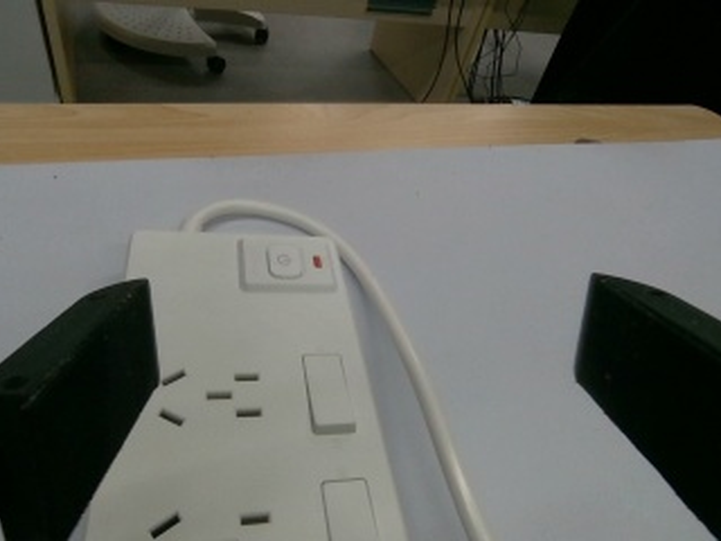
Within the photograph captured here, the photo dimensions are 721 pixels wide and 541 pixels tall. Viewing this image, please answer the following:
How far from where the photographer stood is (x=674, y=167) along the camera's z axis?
0.414 meters

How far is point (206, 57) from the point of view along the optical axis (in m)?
1.621

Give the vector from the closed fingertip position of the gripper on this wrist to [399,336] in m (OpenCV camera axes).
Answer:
(0.016, 0.019, 0.085)

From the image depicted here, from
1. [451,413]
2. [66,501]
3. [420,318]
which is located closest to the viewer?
[66,501]

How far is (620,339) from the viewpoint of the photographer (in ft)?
0.294

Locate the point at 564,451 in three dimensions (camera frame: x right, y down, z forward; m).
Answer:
(0.081, 0.072, 0.202)

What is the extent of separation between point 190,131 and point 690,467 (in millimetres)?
321

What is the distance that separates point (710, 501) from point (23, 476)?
94 mm

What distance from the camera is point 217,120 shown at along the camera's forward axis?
0.339 meters

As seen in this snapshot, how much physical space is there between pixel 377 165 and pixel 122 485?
0.235 meters

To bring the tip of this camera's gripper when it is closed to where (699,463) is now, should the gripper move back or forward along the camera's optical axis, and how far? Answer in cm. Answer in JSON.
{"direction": "back", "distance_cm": 3.8}

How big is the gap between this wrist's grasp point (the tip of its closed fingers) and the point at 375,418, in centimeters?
6.2

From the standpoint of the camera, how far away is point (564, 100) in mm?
1371

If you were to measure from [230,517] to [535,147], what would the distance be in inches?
13.44

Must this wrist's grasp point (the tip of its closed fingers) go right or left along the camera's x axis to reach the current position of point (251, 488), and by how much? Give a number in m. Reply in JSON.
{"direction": "left", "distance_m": 0.030}

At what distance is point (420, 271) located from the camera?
25.3 centimetres

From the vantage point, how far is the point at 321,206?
0.883 feet

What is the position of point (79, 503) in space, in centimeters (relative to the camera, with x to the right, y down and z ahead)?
(-4.1, 3.5, 6.8)

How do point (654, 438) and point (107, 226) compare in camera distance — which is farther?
point (107, 226)

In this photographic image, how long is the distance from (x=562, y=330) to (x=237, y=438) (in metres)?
0.174

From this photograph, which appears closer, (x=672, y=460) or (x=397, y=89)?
(x=672, y=460)

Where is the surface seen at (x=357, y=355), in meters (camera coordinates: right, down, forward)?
(-0.002, 0.030, 0.176)

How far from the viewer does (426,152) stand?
337mm

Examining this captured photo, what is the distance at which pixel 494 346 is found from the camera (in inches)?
9.12

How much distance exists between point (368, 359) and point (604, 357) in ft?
0.407

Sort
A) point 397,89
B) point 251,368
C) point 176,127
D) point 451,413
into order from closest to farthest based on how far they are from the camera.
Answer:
point 251,368 < point 451,413 < point 176,127 < point 397,89
